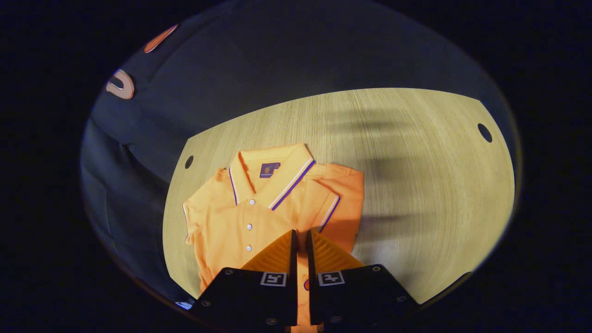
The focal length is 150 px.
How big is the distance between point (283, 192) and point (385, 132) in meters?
0.194

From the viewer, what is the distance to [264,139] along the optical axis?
0.974 ft

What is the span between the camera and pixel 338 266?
0.254ft

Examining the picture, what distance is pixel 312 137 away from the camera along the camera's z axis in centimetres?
25.4

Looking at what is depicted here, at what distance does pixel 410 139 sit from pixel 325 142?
0.462 ft

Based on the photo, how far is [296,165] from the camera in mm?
230

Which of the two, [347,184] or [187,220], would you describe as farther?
[187,220]

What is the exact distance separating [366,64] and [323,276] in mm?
330

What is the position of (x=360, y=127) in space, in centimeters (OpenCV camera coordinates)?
(10.6, -8.1, 22.3)

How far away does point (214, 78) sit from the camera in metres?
0.224

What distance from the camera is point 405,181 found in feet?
0.532

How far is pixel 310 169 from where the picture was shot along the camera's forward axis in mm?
228

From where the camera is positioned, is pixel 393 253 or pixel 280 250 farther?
pixel 393 253

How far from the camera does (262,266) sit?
0.261 feet

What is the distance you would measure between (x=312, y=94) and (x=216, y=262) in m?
0.437

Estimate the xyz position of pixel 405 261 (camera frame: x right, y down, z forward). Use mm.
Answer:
(136, 128, 116)

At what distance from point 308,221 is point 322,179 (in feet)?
0.227

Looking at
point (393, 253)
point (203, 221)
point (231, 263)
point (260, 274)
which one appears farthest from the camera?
point (203, 221)

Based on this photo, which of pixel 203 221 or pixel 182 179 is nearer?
pixel 203 221

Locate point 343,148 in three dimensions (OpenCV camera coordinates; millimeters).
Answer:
(73, -38, 221)

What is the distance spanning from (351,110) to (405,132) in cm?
10.8

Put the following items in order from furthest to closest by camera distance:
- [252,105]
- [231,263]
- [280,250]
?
[252,105]
[231,263]
[280,250]

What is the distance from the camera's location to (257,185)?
9.91 inches
